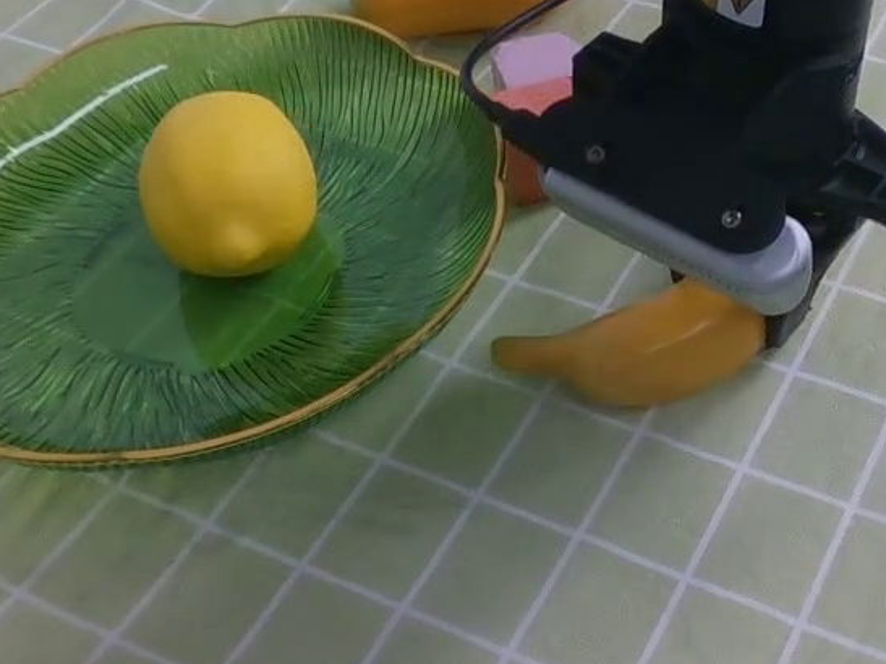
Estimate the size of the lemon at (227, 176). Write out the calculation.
True size ≈ 7.0 cm
Endpoints: (227, 93), (227, 276)
Apparent size = 276 - 93 = 183 px
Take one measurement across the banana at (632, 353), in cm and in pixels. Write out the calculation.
True size ≈ 3.5 cm
Endpoints: (619, 310), (649, 406)
Apparent size = sqrt((649 - 619)^2 + (406 - 310)^2) = 101 px
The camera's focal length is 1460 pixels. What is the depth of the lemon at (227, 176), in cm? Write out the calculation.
Depth = focal length * true size / apparent size = 1460 * 7.0 / 183 = 55.8 cm
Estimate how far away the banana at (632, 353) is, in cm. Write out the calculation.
Depth = focal length * true size / apparent size = 1460 * 3.5 / 101 = 50.6 cm
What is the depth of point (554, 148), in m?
0.446
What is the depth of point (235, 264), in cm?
55.5
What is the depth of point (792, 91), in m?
0.426
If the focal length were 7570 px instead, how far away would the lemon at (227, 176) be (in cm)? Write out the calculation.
Depth = focal length * true size / apparent size = 7570 * 7.0 / 183 = 289.6 cm
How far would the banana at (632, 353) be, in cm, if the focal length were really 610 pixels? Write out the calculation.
Depth = focal length * true size / apparent size = 610 * 3.5 / 101 = 21.1 cm
